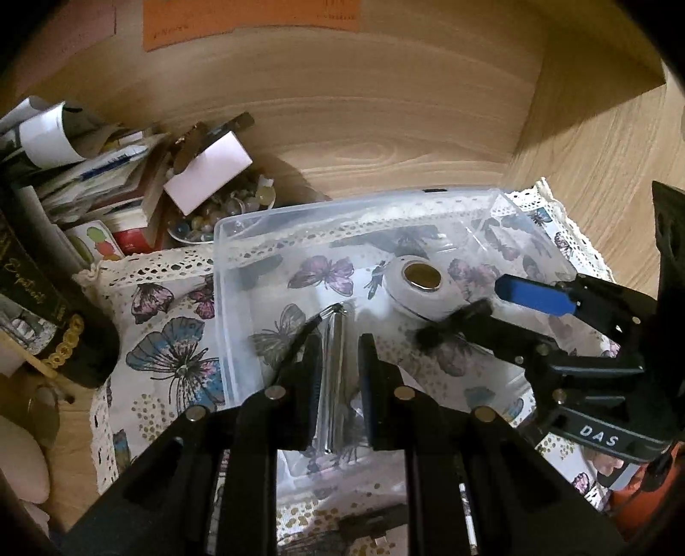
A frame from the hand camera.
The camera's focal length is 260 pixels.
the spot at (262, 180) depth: 23 cm
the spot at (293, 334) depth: 19 cm
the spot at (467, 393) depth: 17 cm
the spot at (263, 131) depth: 23 cm
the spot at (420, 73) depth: 23 cm
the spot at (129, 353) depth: 15 cm
